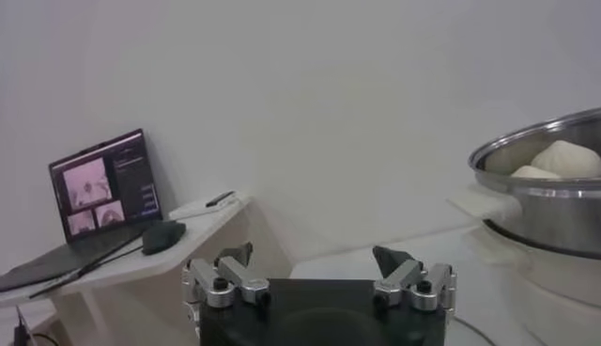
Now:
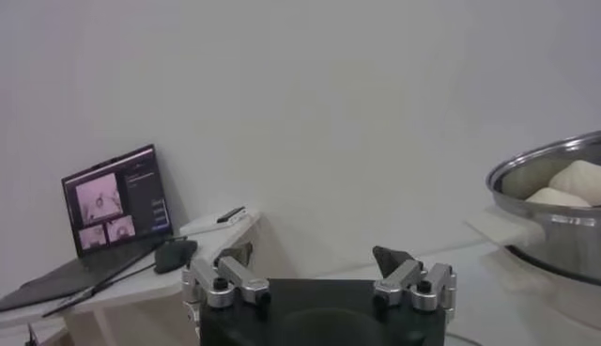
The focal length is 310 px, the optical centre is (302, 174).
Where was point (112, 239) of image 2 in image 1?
[101, 224]
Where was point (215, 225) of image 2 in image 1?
[204, 209]
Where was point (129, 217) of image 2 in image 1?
[117, 202]
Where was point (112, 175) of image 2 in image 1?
[100, 160]
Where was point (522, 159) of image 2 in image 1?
[505, 140]
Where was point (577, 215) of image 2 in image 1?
[553, 188]
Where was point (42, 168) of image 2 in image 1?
[28, 154]
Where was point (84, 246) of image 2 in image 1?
[73, 232]
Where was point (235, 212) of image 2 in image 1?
[224, 197]
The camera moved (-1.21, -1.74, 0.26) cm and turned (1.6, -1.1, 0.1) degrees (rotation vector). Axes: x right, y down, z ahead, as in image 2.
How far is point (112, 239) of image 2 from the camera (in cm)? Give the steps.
Same point in image 1: (101, 224)
Lens distortion: small
Without the rotation = (101, 224) rotated by (-1.6, 1.1, -0.1) degrees = (108, 233)
Disparity in y = 233 − 239 = -6 px, too small to triangulate
Depth ≈ 89.6 cm
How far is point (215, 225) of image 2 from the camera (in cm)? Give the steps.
Same point in image 1: (204, 209)
Lens distortion: small
Without the rotation = (204, 209) rotated by (-1.6, 1.1, -0.1) degrees = (210, 218)
Disparity in y = 218 − 225 = -7 px, too small to triangulate
Depth ≈ 74.1 cm
